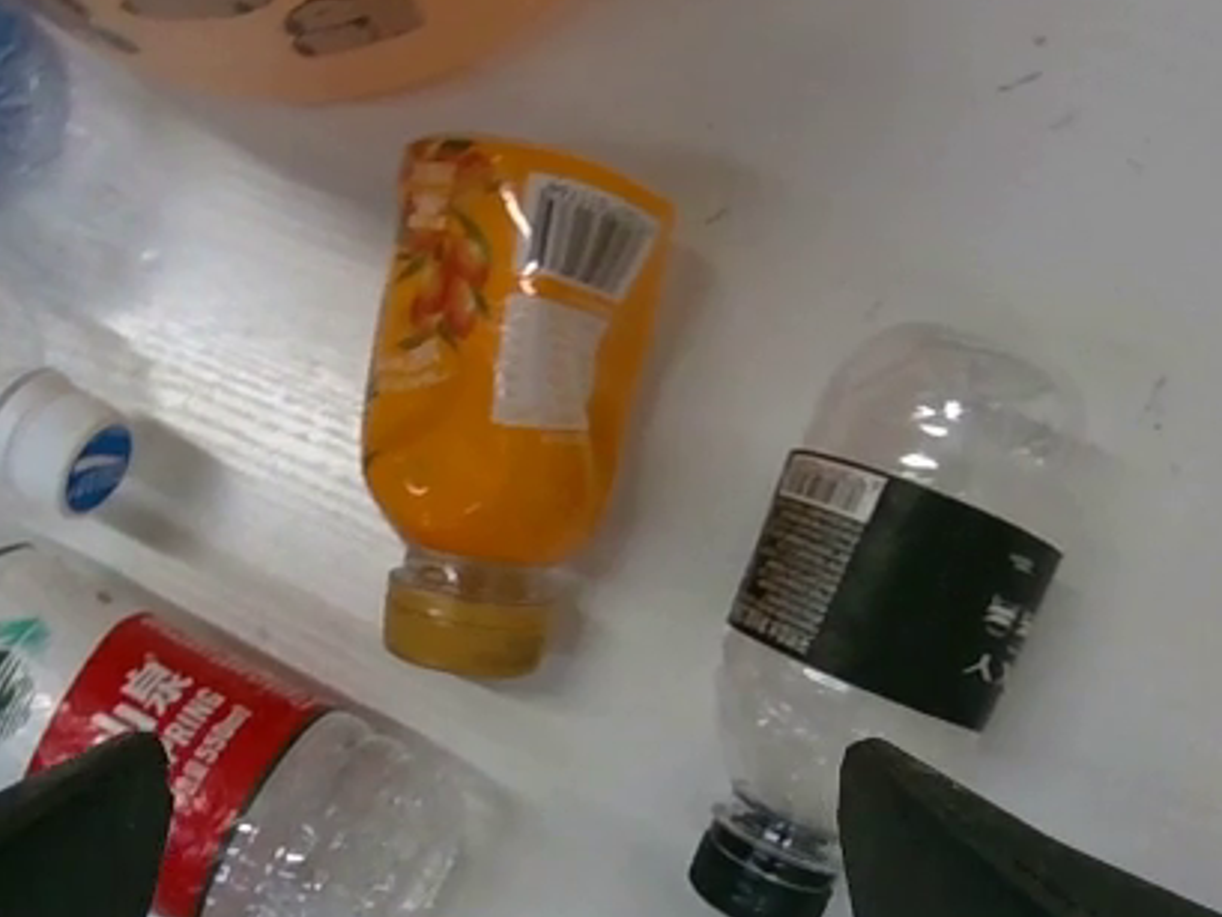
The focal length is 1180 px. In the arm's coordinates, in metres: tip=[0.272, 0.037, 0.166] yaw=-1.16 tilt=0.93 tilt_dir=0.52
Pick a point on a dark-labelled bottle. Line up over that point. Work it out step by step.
Dark-labelled bottle: pixel (891, 592)
Where the gripper would land: (608, 716)
Offset right in the picture ≈ 0.062 m
Offset up in the picture ≈ 0.027 m
Picture right, in the arm's axes = (cos(yaw), sin(yaw)) = (cos(-1.16), sin(-1.16)) = (0.399, -0.917)
Picture up, in the arm's axes = (-sin(yaw), cos(yaw)) = (0.917, 0.399)
Move = offset right * picture right + offset up * picture up = 0.062 * (0.399, -0.917) + 0.027 * (0.917, 0.399) = (0.049, -0.046) m
New position = tip + move = (0.272, 0.037) + (0.049, -0.046) = (0.321, -0.009) m
Distance to move = sqrt(0.049^2 + (-0.046)^2) = 0.067 m
Lined up before moving (within 0.02 m)? 0.067 >= 0.02, so no
